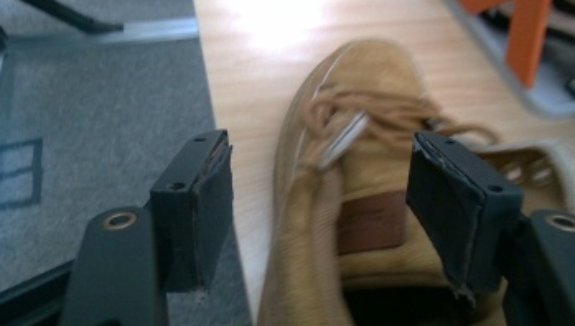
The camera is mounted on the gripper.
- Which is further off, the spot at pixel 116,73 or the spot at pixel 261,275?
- the spot at pixel 116,73
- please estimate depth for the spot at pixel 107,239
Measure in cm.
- 6.9 cm
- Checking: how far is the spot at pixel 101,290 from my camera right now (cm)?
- 5.7 cm
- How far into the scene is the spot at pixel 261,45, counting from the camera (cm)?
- 34.2 cm
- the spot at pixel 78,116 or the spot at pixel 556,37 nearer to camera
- the spot at pixel 556,37
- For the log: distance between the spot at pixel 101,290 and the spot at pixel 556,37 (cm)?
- 42.1 cm
